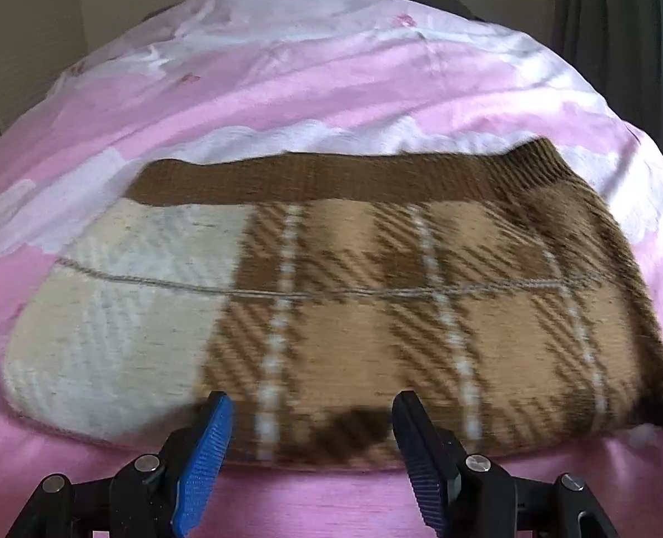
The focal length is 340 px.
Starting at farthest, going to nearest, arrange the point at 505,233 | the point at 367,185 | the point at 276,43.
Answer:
the point at 276,43 → the point at 367,185 → the point at 505,233

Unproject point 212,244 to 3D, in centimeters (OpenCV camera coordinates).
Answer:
(-7.3, -1.6, 20.2)

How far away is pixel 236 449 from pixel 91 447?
87 millimetres

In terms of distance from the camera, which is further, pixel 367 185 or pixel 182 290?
pixel 367 185

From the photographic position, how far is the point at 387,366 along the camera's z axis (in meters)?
0.14

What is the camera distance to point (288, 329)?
0.15 meters

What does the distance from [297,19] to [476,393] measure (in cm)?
64.4

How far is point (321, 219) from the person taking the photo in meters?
0.21

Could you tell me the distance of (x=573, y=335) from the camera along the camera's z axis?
149 millimetres

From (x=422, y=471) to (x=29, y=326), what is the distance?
20.3 centimetres

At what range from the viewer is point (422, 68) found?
392 millimetres

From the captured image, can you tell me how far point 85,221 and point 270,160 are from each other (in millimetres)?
171

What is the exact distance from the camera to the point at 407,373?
0.14m

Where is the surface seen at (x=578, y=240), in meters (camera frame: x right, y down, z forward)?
(0.161, -0.024, 0.181)

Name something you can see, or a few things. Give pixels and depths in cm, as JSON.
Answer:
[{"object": "dark ribbed waistband", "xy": [344, 179], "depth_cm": 24.0}, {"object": "brown plaid knitted skirt", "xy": [372, 312], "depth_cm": 16.3}]

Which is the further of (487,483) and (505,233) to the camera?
(505,233)

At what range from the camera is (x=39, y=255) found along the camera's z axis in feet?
0.72

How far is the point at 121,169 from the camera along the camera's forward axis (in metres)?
0.28
